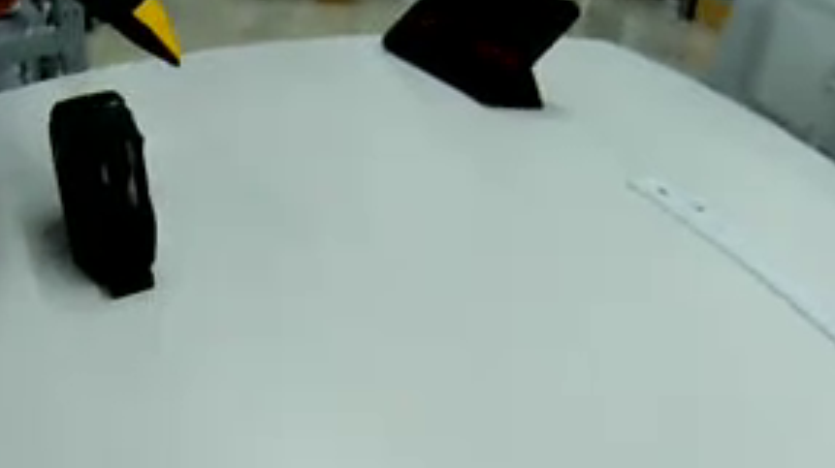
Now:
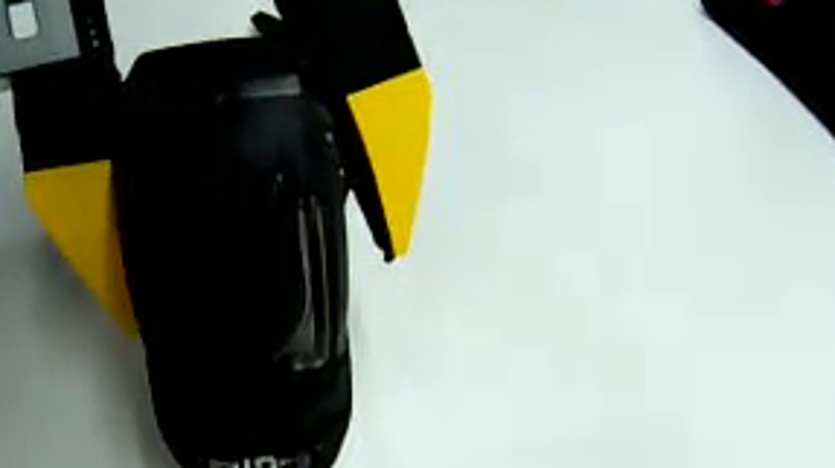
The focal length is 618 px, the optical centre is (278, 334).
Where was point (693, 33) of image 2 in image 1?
[375, 64]
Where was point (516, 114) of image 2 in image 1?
[243, 127]
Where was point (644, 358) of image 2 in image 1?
[319, 206]
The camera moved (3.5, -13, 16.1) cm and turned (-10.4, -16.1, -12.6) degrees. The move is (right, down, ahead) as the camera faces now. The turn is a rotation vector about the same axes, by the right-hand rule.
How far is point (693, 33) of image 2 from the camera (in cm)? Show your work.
Match in image 1: (375, 64)
Lens distortion: too large to triangulate
Depth by eye ≈ 30.5 cm
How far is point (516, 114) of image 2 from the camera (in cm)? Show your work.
Match in image 1: (243, 127)
Lens distortion: too large to triangulate
Depth by eye ≈ 23.7 cm
